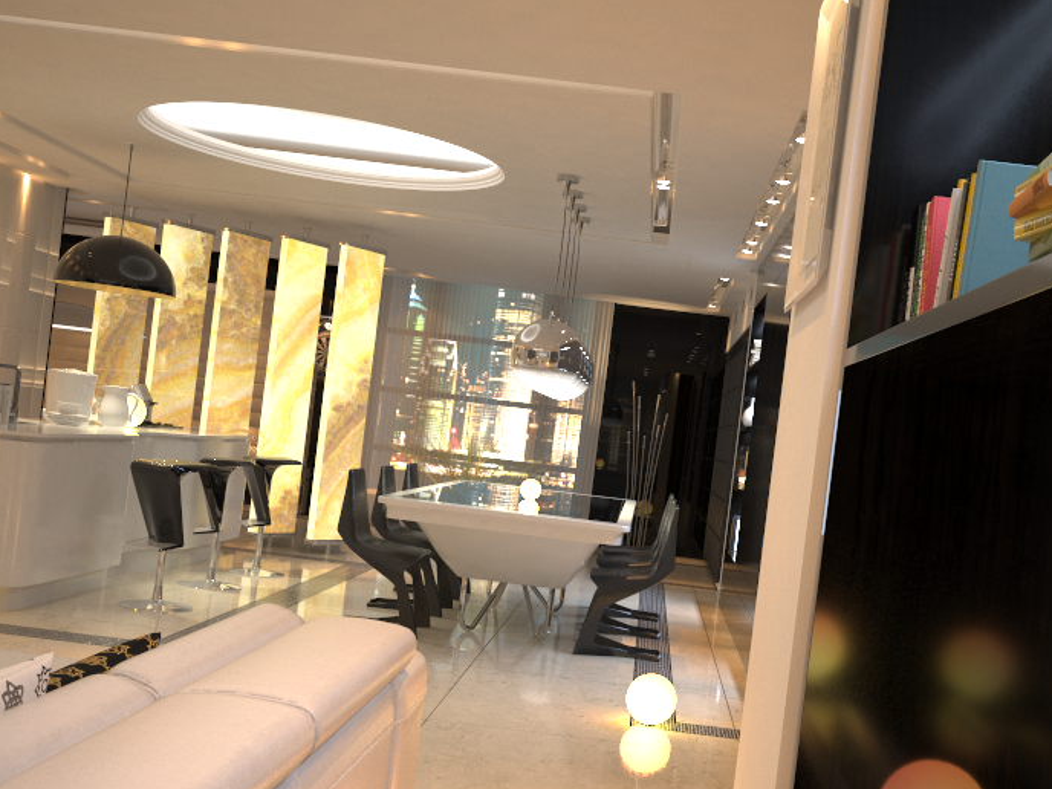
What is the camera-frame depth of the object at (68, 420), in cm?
795.1
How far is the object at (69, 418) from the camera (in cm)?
795.1
